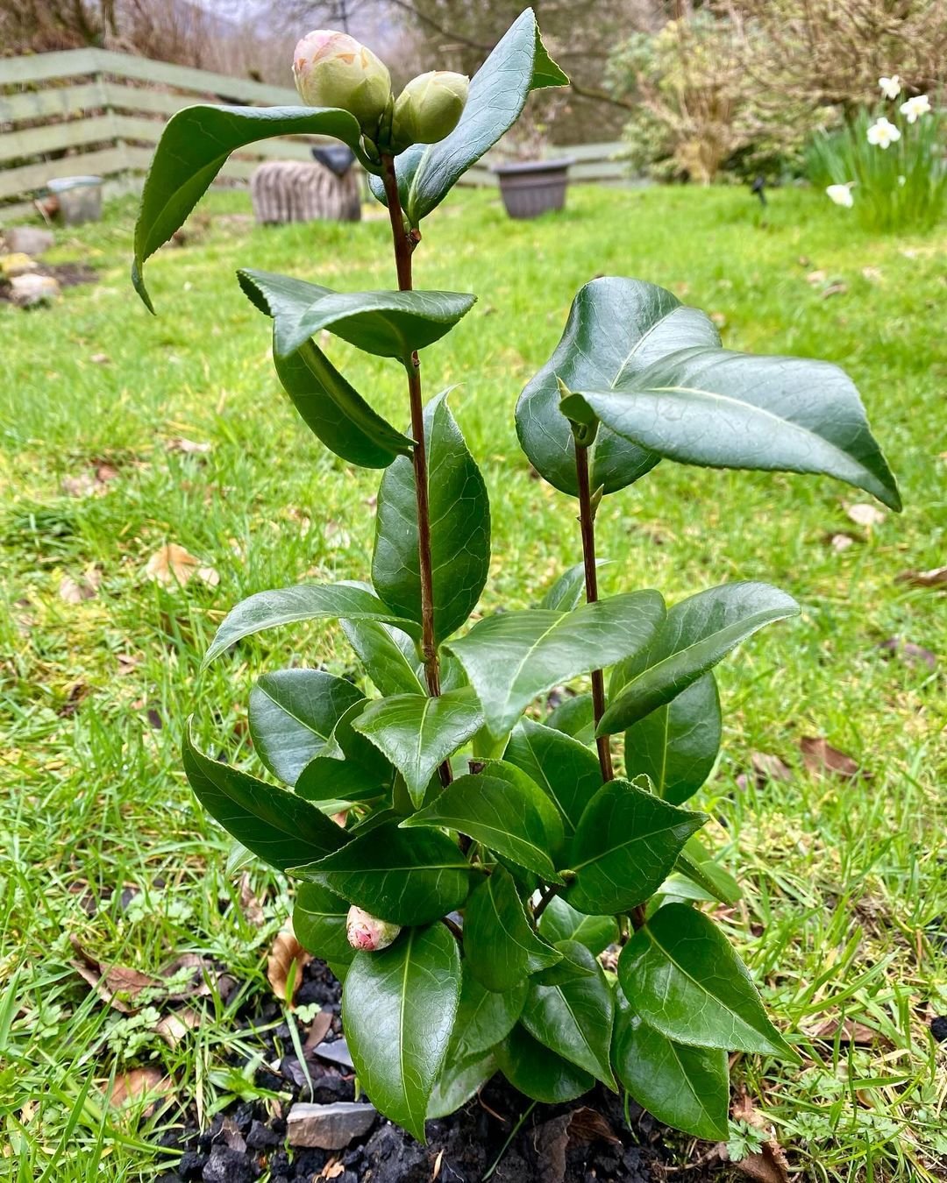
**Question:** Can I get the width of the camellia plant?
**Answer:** 258mm.

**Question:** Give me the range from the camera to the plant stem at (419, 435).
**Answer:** 384mm.

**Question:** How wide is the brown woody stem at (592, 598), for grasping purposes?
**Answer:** 3mm.

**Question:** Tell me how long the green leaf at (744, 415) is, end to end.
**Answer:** 83mm.

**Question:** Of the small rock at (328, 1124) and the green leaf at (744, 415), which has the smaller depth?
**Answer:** The green leaf.

